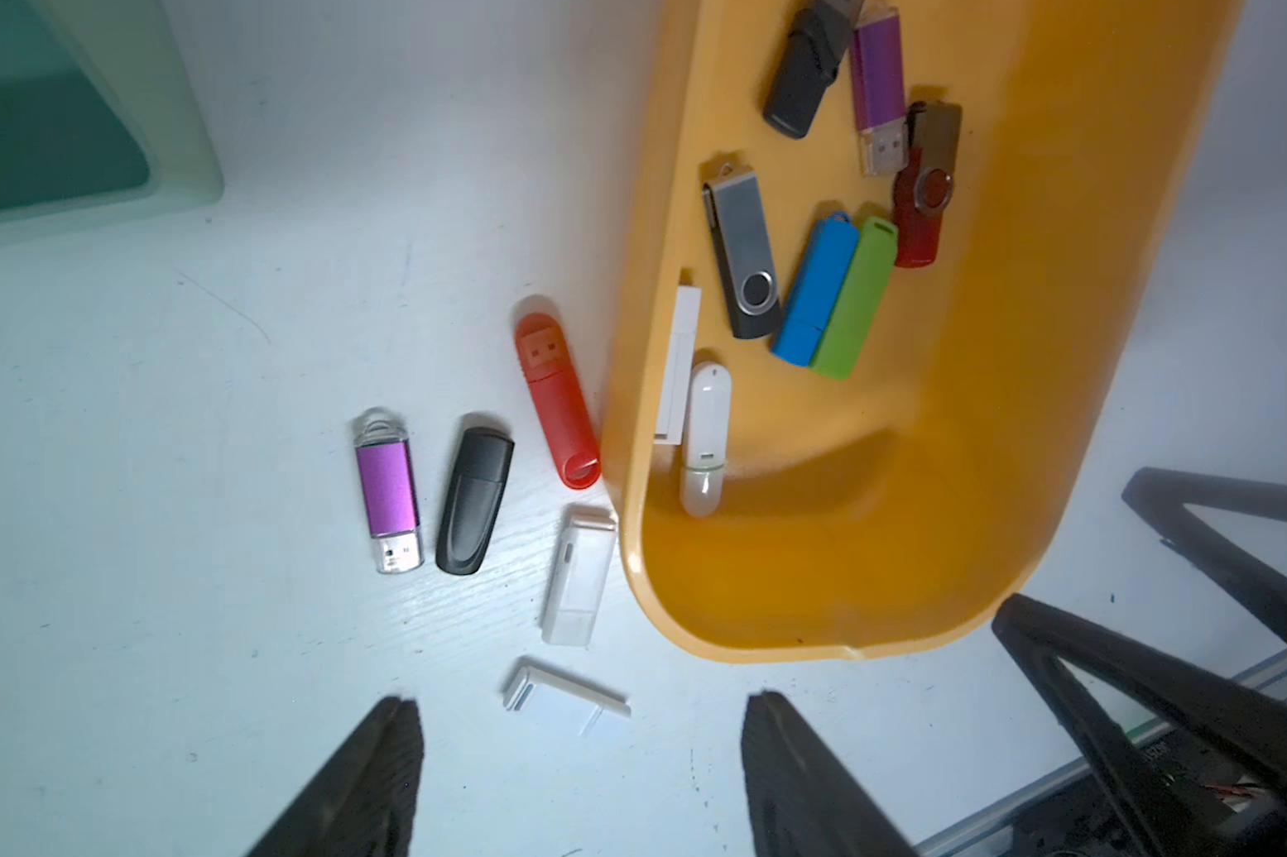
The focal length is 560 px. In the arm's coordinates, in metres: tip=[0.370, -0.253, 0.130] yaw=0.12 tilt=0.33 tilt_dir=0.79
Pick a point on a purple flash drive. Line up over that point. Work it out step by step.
Purple flash drive: at (387, 504)
Where the gripper would land: (508, 472)
Offset right in the picture ≈ -0.042 m
Offset up in the picture ≈ -0.007 m
Picture right, in the arm's axes = (cos(yaw), sin(yaw)) = (cos(0.12), sin(0.12)) = (0.993, 0.120)
Picture up, in the arm's axes = (-sin(yaw), cos(yaw)) = (-0.120, 0.993)
Move = offset right × picture right + offset up × picture up = -0.042 × (0.993, 0.120) + (-0.007) × (-0.120, 0.993) = (-0.041, -0.012) m
Target = tip + move = (0.370, -0.253) + (-0.041, -0.012) = (0.329, -0.265) m
Distance to move = √((-0.041)² + (-0.012)²) = 0.043 m
Lined up before moving (within 0.02 m)? 0.043 ≥ 0.02, so no
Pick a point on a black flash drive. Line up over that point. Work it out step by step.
Black flash drive: at (474, 500)
Where the gripper would land: (508, 472)
Offset right in the picture ≈ -0.012 m
Offset up in the picture ≈ -0.009 m
Picture right, in the arm's axes = (cos(yaw), sin(yaw)) = (cos(0.12), sin(0.12)) = (0.993, 0.120)
Picture up, in the arm's axes = (-sin(yaw), cos(yaw)) = (-0.120, 0.993)
Move = offset right × picture right + offset up × picture up = -0.012 × (0.993, 0.120) + (-0.009) × (-0.120, 0.993) = (-0.011, -0.010) m
Target = tip + move = (0.370, -0.253) + (-0.011, -0.010) = (0.359, -0.263) m
Distance to move = √((-0.011)² + (-0.010)²) = 0.015 m
Lined up before moving (within 0.02 m)? 0.015 < 0.02, so yes
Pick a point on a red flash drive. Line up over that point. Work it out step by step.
Red flash drive: at (557, 392)
Where the gripper would land: (508, 472)
Offset right in the picture ≈ 0.018 m
Offset up in the picture ≈ 0.027 m
Picture right, in the arm's axes = (cos(yaw), sin(yaw)) = (cos(0.12), sin(0.12)) = (0.993, 0.120)
Picture up, in the arm's axes = (-sin(yaw), cos(yaw)) = (-0.120, 0.993)
Move = offset right × picture right + offset up × picture up = 0.018 × (0.993, 0.120) + 0.027 × (-0.120, 0.993) = (0.015, 0.029) m
Target = tip + move = (0.370, -0.253) + (0.015, 0.029) = (0.385, -0.224) m
Distance to move = √(0.015² + 0.029²) = 0.033 m
Lined up before moving (within 0.02 m)? 0.033 ≥ 0.02, so no
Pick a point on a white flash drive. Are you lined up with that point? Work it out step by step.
White flash drive: at (578, 576)
Where the gripper would land: (508, 472)
Offset right in the picture ≈ 0.026 m
Offset up in the picture ≈ -0.044 m
Picture right, in the arm's axes = (cos(yaw), sin(yaw)) = (cos(0.12), sin(0.12)) = (0.993, 0.120)
Picture up, in the arm's axes = (-sin(yaw), cos(yaw)) = (-0.120, 0.993)
Move = offset right × picture right + offset up × picture up = 0.026 × (0.993, 0.120) + (-0.044) × (-0.120, 0.993) = (0.031, -0.041) m
Target = tip + move = (0.370, -0.253) + (0.031, -0.041) = (0.401, -0.294) m
Distance to move = √(0.031² + (-0.041)²) = 0.051 m
Lined up (within 0.02 m)? 0.051 ≥ 0.02, so no
